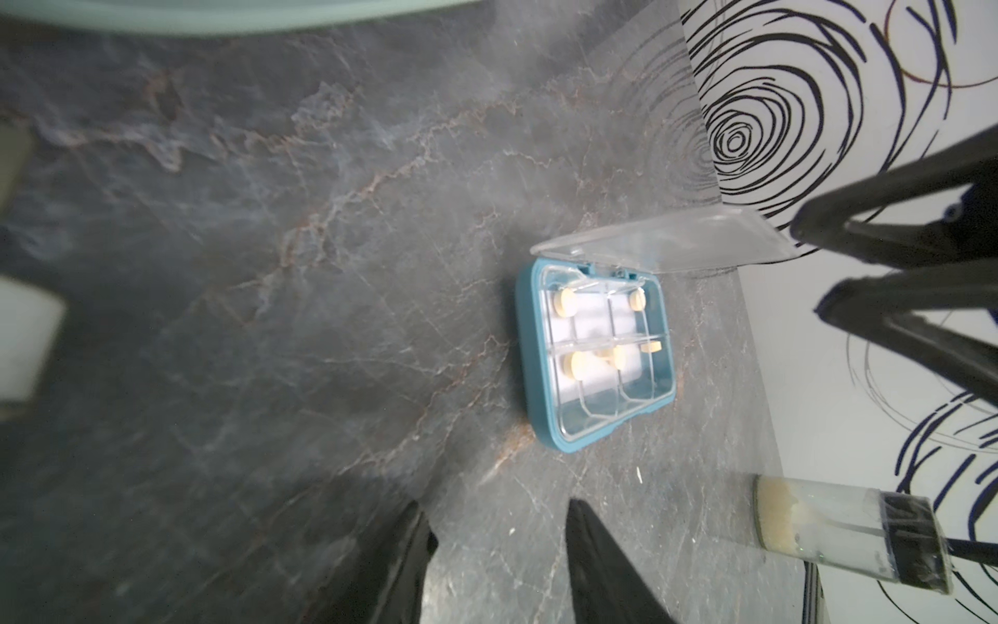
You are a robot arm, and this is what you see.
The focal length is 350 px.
How far am I from the white pill located at (566, 302), measured at the fingertips in meters?
Answer: roughly 0.080 m
